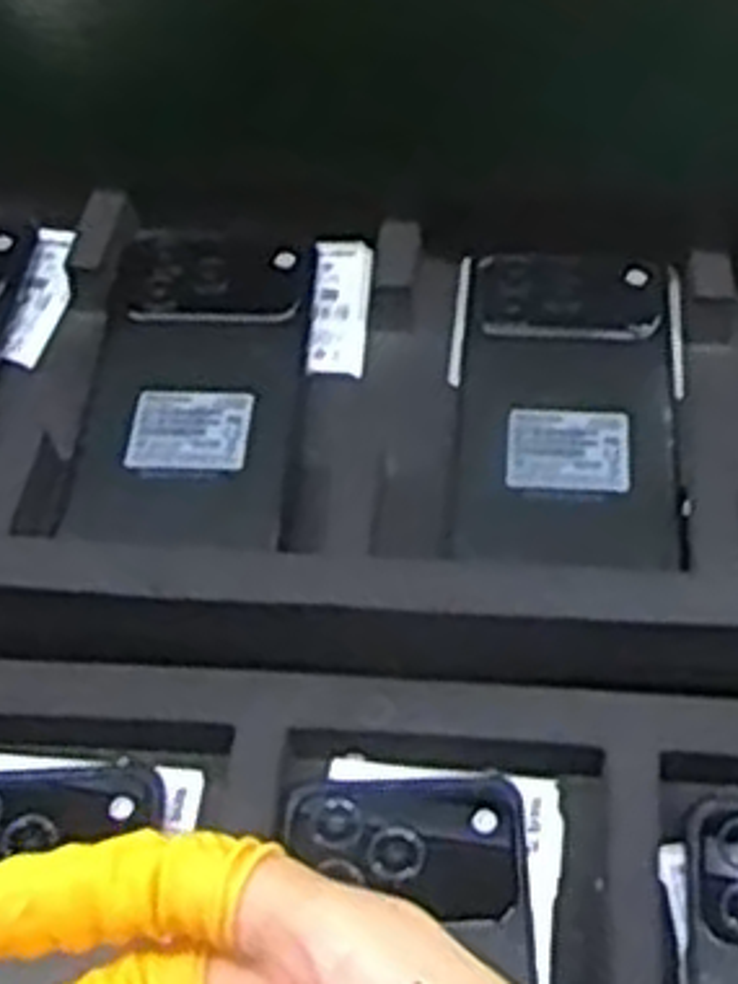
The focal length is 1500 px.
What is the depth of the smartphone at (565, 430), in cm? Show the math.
Opposite edges: (565, 254), (565, 563)
Actual span parallel to the image plane ≈ 10.6 cm
Span in pixels = 563 - 254 = 309 px
Depth = focal length × actual span / span in pixels = 1500 × 10.6 / 309 = 51.5 cm
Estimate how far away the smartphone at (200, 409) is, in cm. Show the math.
Opposite edges: (212, 235), (167, 545)
Actual span parallel to the image plane ≈ 11.0 cm
Span in pixels = √((212 - 167)² + (545 - 235)²) = 313 px
Depth = focal length × actual span / span in pixels = 1500 × 11.0 / 313 = 52.7 cm
